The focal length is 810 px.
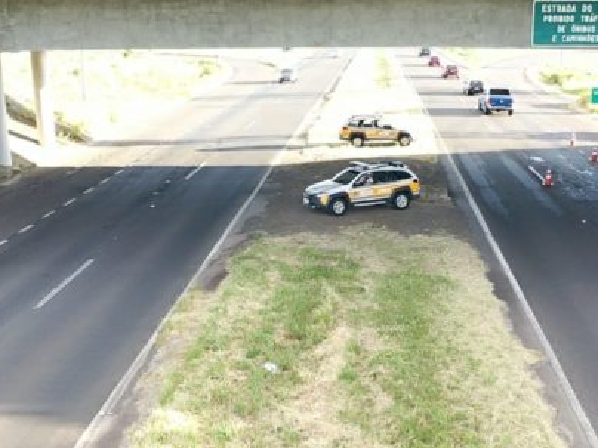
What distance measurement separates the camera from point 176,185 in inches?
1346

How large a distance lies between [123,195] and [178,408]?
20.3 metres

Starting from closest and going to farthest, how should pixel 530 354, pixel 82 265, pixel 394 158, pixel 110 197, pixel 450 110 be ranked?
pixel 530 354
pixel 82 265
pixel 110 197
pixel 394 158
pixel 450 110

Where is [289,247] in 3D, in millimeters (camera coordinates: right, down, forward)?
(-262, 673, 22931)

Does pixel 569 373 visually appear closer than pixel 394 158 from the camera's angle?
Yes

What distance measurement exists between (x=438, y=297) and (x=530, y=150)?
1048 inches

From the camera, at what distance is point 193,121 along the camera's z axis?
55873 mm

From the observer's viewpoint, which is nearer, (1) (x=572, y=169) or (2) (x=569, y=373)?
(2) (x=569, y=373)

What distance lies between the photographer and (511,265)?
21063 mm

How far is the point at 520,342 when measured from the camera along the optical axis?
15.6 meters

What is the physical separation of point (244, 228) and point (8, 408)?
12901 mm

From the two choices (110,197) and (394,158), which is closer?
(110,197)

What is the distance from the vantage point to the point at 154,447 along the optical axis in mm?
11675

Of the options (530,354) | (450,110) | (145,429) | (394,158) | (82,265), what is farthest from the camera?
(450,110)

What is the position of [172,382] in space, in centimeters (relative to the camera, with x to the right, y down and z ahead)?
(-215, 270, 1386)

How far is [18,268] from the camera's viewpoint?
73.5 feet

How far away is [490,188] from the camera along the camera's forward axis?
32.0 metres

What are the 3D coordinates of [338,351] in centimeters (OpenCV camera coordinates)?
(73, 237, 1498)

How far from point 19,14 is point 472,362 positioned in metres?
18.0

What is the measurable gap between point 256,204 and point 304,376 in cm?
1606

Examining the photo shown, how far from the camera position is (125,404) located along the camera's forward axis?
44.8ft

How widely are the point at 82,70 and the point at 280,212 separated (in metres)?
31.0

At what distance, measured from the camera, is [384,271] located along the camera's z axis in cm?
2020
